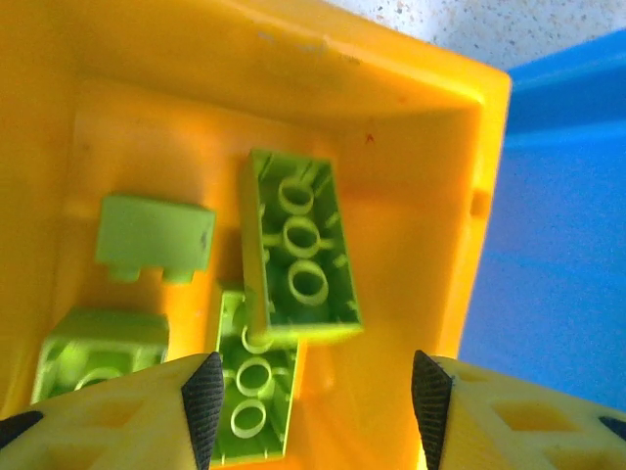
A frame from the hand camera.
distance from camera to the green brick at (144, 232): 0.11 meters.
estimated depth of the blue bin at (546, 322): 0.13 meters.
the green brick at (144, 232) side-to-side offset: 0.05 meters left.
gripper lateral delta to the blue bin at (546, 322): 0.08 meters right.
